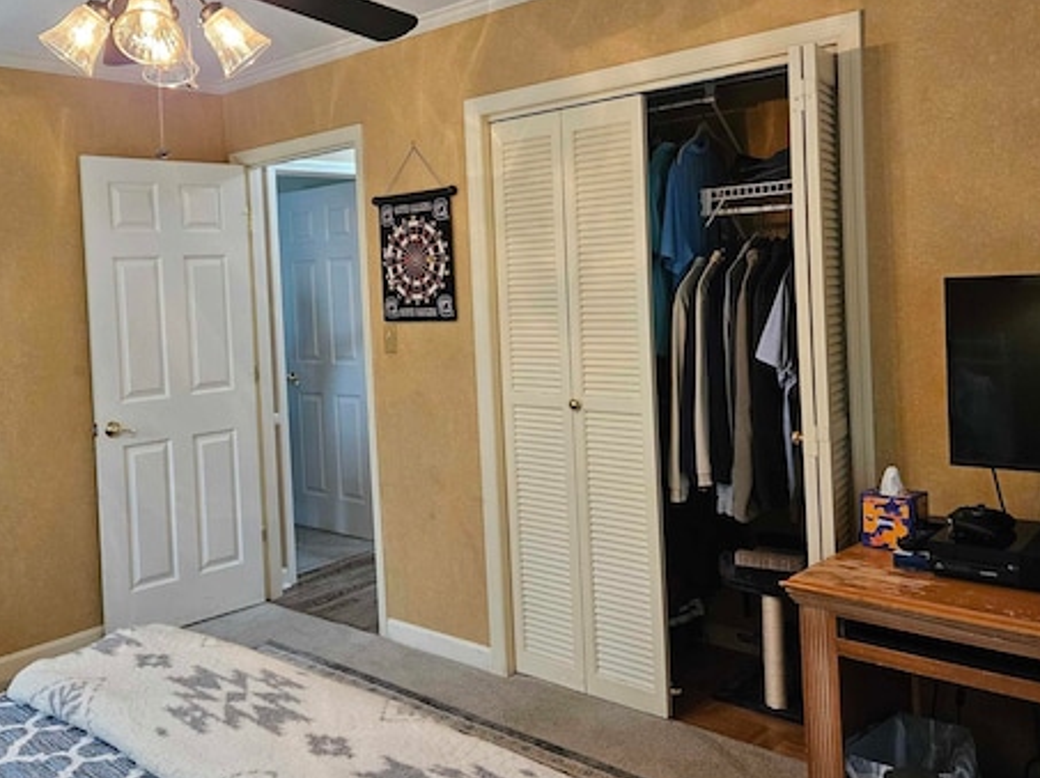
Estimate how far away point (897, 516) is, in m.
2.410
